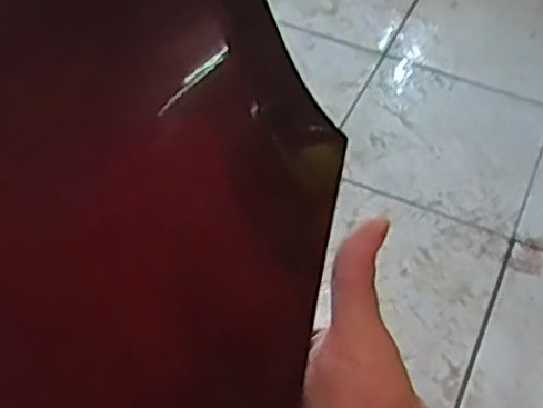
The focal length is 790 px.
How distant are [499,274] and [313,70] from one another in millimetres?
461

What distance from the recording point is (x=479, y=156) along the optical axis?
1162mm

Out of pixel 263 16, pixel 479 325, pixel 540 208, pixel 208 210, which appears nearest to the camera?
pixel 263 16

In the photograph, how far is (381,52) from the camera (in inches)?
51.84

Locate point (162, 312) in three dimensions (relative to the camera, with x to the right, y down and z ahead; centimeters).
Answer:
(-8.2, 8.2, 60.0)

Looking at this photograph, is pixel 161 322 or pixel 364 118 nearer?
pixel 161 322

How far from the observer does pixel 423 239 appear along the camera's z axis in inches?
42.07

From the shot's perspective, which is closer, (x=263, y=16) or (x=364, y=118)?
(x=263, y=16)

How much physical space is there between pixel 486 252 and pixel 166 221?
0.605 meters

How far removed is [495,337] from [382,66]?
1.697ft

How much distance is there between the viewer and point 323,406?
1.259 feet

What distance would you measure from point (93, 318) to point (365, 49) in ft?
2.803

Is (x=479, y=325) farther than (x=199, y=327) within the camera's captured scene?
Yes

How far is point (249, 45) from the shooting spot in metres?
0.342

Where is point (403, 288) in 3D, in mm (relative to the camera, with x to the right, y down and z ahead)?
(172, 109, 1020)

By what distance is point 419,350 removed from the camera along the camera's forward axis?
96.3cm

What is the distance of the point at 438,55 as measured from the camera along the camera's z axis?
1.316m

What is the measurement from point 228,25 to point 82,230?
0.965 feet

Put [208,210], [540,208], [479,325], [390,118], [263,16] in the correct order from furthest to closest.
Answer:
[390,118] → [540,208] → [479,325] → [208,210] → [263,16]

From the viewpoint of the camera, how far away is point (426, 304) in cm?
100.4

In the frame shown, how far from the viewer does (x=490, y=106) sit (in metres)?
1.232

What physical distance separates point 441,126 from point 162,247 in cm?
70.9

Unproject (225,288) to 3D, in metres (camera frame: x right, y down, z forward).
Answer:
(-0.033, 0.062, 0.581)
